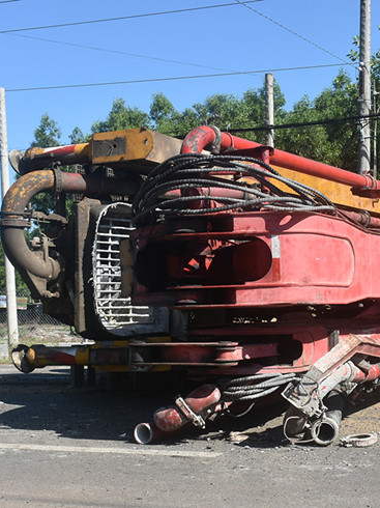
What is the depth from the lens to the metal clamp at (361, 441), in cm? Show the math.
Edge pixels: (339, 442), (378, 439)
True size across the line of sight ≈ 32.8 cm
Apparent size = √((378 - 339)² + (442 - 439)²) = 39 px
Focal length ≈ 720 px
Depth = focal length · true size / apparent size = 720 · 32.8 / 39 = 605.5 cm
